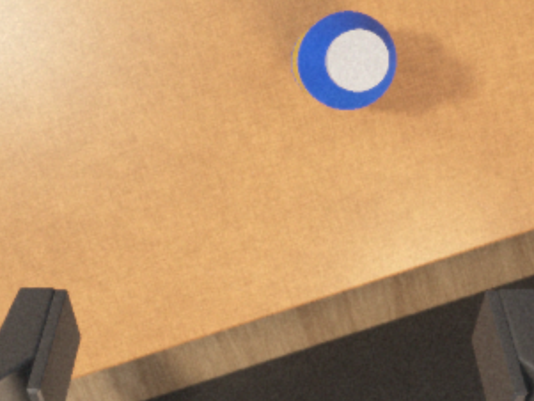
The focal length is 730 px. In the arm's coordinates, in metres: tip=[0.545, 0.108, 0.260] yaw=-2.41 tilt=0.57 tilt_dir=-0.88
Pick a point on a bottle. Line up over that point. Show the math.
Bottle: at (345, 61)
Spot straight below the gripper: (264, 139)
Gap right in the picture ≈ 0.039 m
Gap up in the picture ≈ 0.052 m
Picture right, in the arm's axes = (cos(yaw), sin(yaw)) = (cos(-2.41), sin(-2.41)) = (-0.744, -0.668)
Picture up, in the arm's axes = (-sin(yaw), cos(yaw)) = (0.668, -0.744)
Move = gap right · picture right + gap up · picture up = 0.039 · (-0.744, -0.668) + 0.052 · (0.668, -0.744) = (0.006, -0.065) m
Target = tip + move = (0.545, 0.108) + (0.006, -0.065) = (0.551, 0.043) m
Length of the move = √(0.006² + (-0.065)²) = 0.065 m
Lined up before the move (within 0.02 m)? 0.065 ≥ 0.02, so no
